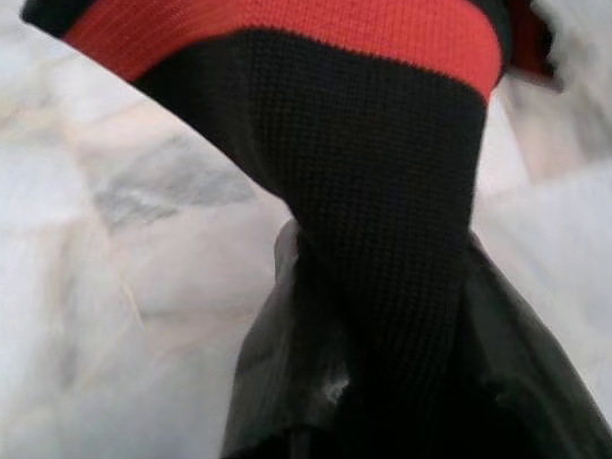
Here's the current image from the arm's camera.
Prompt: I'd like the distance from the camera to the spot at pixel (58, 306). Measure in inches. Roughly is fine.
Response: That's 26 in.

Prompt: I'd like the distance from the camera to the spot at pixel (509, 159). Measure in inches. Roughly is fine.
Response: That's 35 in.

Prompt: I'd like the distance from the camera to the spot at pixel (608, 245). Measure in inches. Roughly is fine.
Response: That's 34 in.

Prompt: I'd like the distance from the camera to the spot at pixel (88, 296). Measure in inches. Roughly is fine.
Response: That's 27 in.

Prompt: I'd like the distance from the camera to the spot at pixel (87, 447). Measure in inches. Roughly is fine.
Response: That's 24 in.

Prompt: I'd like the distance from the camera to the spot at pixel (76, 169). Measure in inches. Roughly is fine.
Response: That's 29 in.

